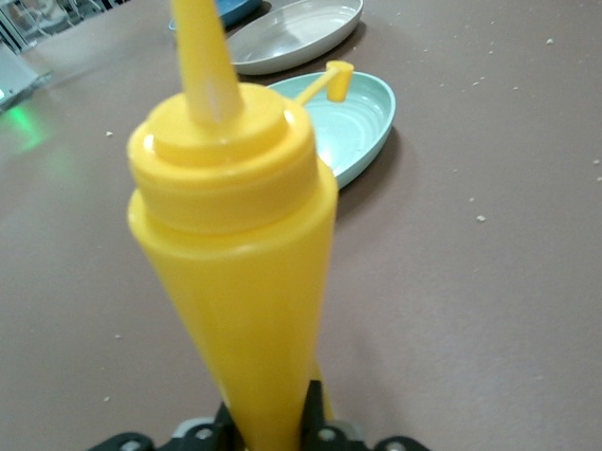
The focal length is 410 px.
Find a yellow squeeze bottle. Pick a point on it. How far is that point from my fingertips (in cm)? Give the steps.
Where the fingertips would meet: pixel (278, 404), depth ≈ 16.4 cm
Yellow squeeze bottle: pixel (233, 203), depth ≈ 7.2 cm
Forward = object depth − fingertip depth = 7.2 − 16.4 = -9.2 cm
Right of the fingertips ≈ -0.2 cm
Down from the fingertips ≈ -6.9 cm
Distance = √(forward² + right² + down²) = √((-9.2)² + (-0.2)² + (-6.9)²) = 11.5 cm
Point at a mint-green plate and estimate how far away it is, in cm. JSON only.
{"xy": [352, 127], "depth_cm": 34.0}
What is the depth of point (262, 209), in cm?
7.4
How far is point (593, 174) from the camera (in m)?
0.24
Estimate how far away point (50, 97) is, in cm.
78.6
